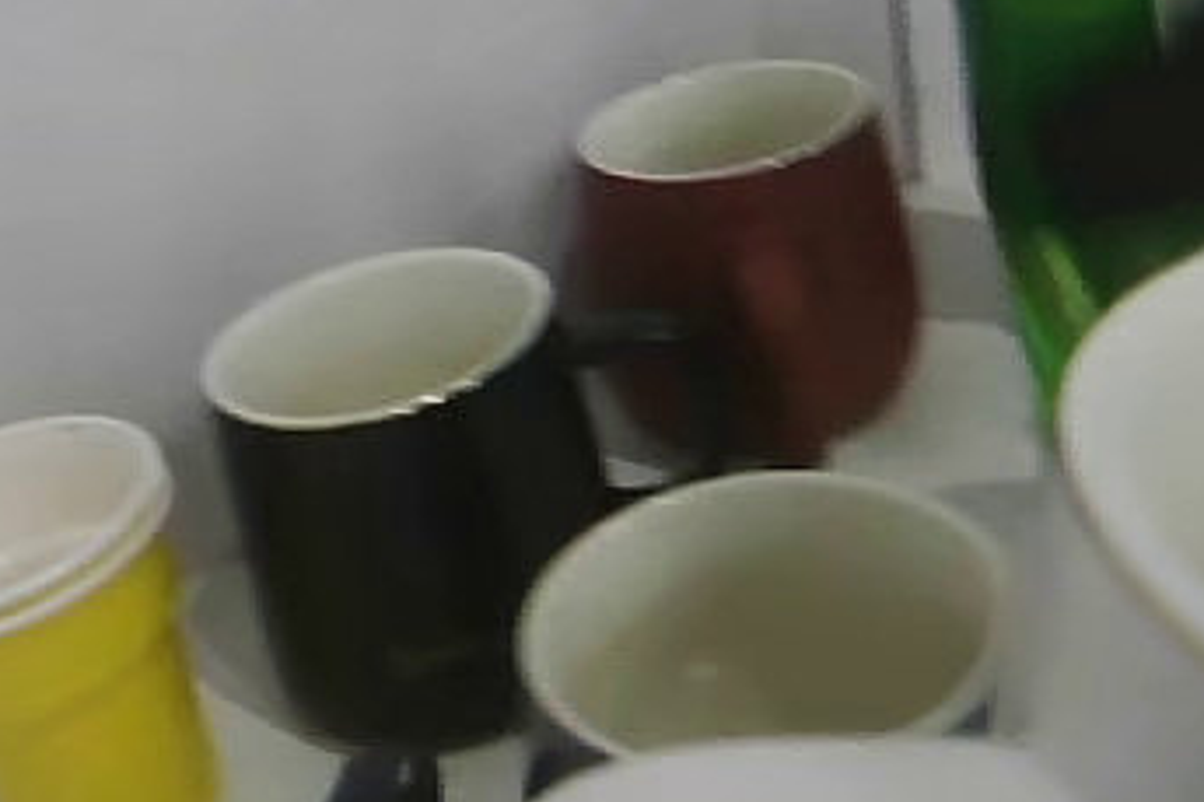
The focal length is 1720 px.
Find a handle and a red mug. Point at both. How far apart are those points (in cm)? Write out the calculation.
Handle: at (603, 337), depth ≈ 40.4 cm
Red mug: at (736, 187), depth ≈ 43.3 cm
Gap across the image ≈ 5.3 cm
Depth gap = 43.3 - 40.4 = 2.9 cm
Distance = sqrt(gap across the image^2 + depth gap^2) = sqrt(5.3^2 + 2.9^2) = 6.0 cm
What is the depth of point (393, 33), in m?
0.476
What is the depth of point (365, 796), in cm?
10.8
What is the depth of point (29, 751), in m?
0.360
